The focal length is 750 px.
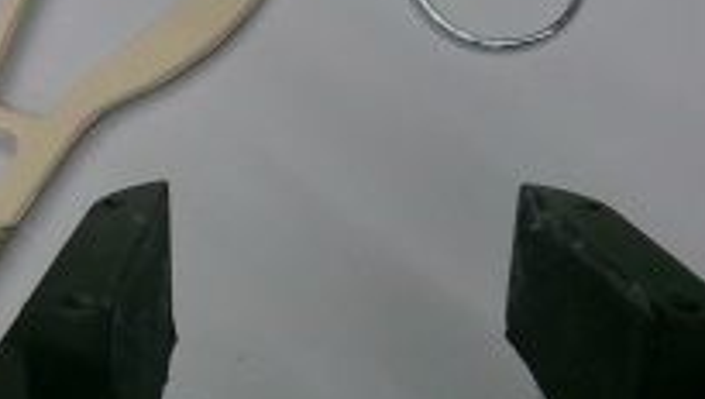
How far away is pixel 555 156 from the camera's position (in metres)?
0.20

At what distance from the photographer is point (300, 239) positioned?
188mm

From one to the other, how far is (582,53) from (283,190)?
87 mm

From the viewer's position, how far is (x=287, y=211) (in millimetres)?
190

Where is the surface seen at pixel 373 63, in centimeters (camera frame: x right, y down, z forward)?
(0.5, -3.7, 20.2)

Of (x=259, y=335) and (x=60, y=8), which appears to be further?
(x=60, y=8)

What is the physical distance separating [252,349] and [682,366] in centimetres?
12.1

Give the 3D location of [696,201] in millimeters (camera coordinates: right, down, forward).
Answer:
(84, 0, 193)

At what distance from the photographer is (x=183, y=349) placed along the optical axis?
180 millimetres

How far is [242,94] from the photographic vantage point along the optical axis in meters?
0.20

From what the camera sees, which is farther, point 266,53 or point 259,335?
point 266,53

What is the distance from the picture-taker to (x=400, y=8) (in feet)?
0.68

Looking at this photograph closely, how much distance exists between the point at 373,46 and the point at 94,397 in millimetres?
151

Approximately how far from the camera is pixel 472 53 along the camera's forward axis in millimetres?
204

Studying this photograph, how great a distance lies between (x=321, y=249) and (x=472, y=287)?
3.8 cm

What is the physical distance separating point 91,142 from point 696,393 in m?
0.16

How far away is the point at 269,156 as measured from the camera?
195 mm

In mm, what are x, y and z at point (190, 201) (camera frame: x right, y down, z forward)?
(-42, 0, 191)

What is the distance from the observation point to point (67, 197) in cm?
19.0

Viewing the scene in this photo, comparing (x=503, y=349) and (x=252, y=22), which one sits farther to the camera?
(x=252, y=22)

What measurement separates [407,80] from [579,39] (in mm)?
47
